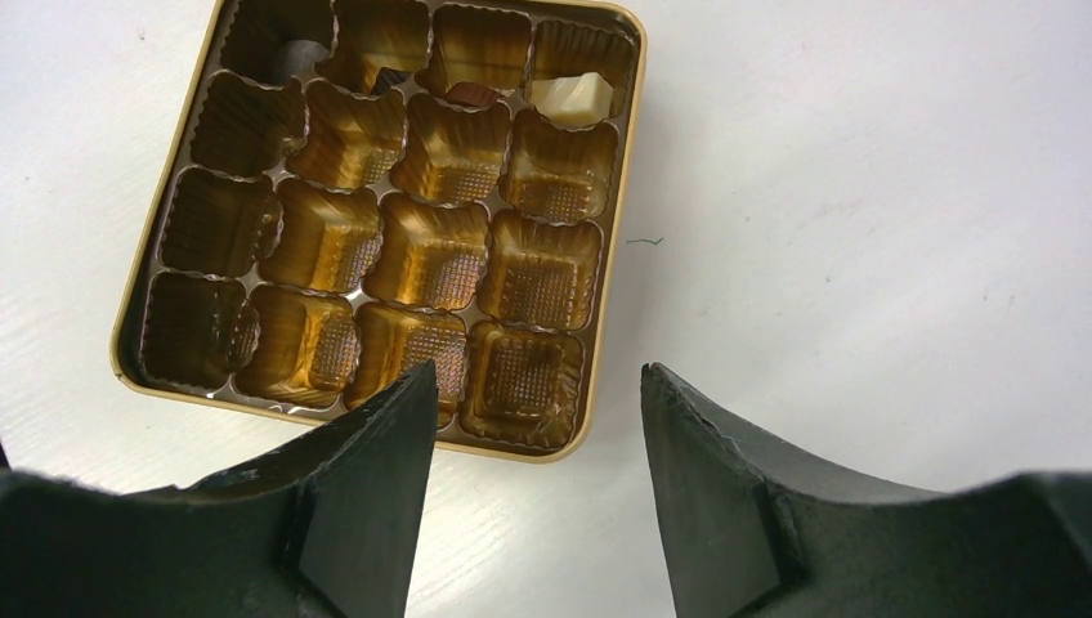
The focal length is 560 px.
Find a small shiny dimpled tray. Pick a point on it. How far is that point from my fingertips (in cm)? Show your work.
Where the fingertips would meet: pixel (537, 373), depth ≈ 15.0 cm
Small shiny dimpled tray: pixel (380, 231), depth ≈ 21.4 cm
Ahead = object depth − fingertip depth = 21.4 − 15.0 = 6.4 cm
Right of the fingertips ≈ -6.1 cm
Down from the fingertips ≈ -4.8 cm
Total distance = √(ahead² + right² + down²) = √(6.4² + (-6.1)² + (-4.8)²) = 10.1 cm
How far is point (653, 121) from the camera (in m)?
0.27
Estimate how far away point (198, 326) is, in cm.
23.3
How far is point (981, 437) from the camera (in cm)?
23.5
